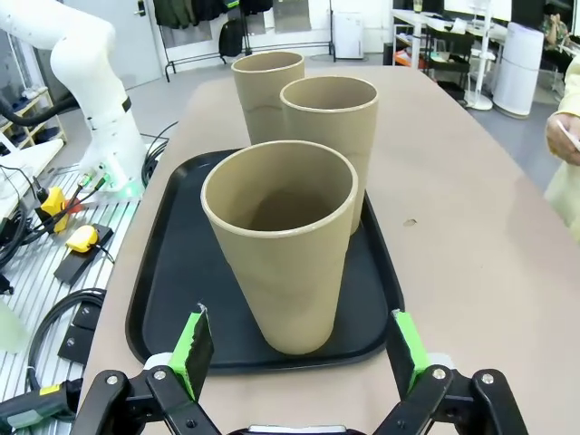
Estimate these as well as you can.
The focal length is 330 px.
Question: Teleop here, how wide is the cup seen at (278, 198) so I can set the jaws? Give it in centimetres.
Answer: 7.3 cm.

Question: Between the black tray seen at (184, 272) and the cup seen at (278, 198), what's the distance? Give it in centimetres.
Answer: 16.5 cm.

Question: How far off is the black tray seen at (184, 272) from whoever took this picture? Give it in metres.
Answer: 0.339 m.

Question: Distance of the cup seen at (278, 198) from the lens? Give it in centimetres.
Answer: 23.3 cm.

